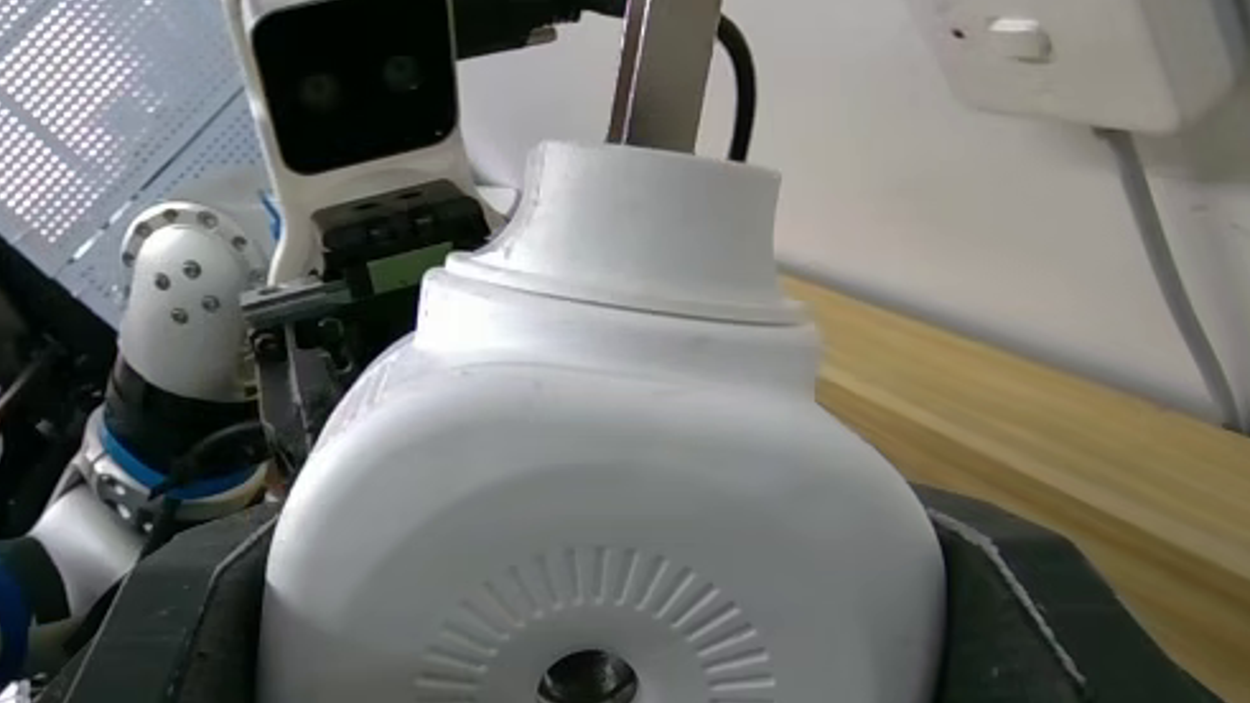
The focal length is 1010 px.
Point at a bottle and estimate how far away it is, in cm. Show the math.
Pixel: (604, 602)
Opposite edges: (275, 534), (942, 618)
Apparent span = sqrt((942 - 275)**2 + (618 - 534)**2) = 672 px
True span ~ 5.4 cm
Distance from the camera = focal length * true span / apparent span = 1010 * 5.4 / 672 = 8.1 cm
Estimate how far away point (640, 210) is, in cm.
8.0
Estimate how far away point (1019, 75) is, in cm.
31.8
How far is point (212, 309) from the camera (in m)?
0.32
